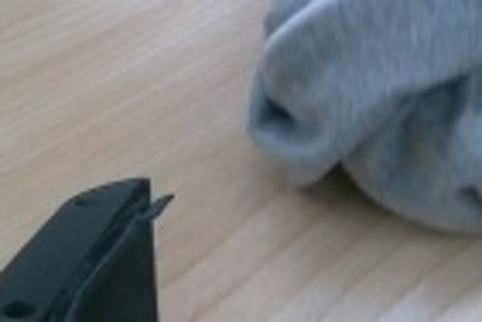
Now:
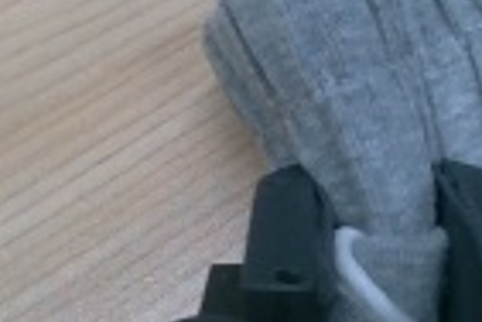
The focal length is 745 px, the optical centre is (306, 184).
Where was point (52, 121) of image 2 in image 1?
[139, 23]
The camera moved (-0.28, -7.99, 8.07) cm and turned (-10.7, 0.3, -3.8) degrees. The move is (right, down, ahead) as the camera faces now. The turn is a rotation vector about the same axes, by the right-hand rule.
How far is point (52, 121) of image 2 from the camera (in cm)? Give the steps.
Match in image 1: (139, 23)
Lens distortion: small
Without the rotation = (139, 23) rotated by (10.7, -0.3, 3.8) degrees = (141, -143)
Shift in y = -143 − 121 = -264 px
Pixels from centre = -143 − 184 = -327 px
Depth = (focal length × move down − pixels from centre × move ahead) ÷ shift = (745 × (-7.99) − (-327) × 8.07) ÷ (-264) = (-5952.55 − (-2638.89)) ÷ (-264) = -3313.66 ÷ (-264) = 12.6 cm
